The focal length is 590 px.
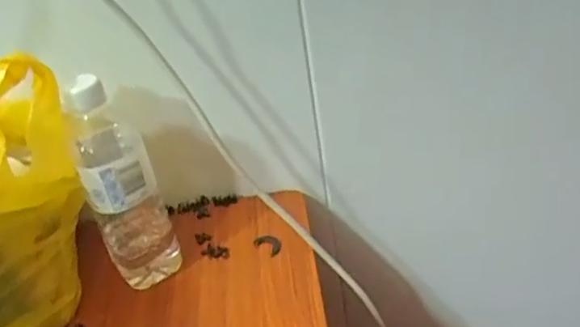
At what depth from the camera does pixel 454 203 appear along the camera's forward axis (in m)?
0.66

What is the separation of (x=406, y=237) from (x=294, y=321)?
25.6 cm

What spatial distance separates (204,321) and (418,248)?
322 millimetres

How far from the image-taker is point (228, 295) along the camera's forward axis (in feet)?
1.87

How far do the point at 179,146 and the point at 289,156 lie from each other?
127 mm

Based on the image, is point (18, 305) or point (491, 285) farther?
point (491, 285)

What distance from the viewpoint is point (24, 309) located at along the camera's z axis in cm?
55.6

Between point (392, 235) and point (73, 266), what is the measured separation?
37.5 cm

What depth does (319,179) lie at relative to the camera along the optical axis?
2.344 feet

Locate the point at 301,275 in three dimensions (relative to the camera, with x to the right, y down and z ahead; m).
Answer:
(0.011, 0.110, 0.580)

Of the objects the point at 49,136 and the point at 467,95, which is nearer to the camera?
the point at 467,95

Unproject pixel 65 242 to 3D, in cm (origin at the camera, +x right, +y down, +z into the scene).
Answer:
(-21.5, 7.6, 56.8)

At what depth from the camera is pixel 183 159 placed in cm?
65.9

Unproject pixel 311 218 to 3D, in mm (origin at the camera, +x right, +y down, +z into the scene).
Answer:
(26, 67, 725)

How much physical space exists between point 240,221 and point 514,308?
0.43 metres

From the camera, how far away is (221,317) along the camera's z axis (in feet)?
1.78

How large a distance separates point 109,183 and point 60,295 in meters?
0.14

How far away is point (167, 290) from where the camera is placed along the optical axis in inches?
23.15

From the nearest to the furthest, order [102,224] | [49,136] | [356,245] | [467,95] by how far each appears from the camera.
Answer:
[467,95], [49,136], [102,224], [356,245]

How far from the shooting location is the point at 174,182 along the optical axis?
2.238 feet

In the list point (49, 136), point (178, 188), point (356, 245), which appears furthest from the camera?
point (356, 245)

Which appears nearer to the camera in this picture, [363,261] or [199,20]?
[199,20]

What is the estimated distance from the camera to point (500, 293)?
2.641 ft
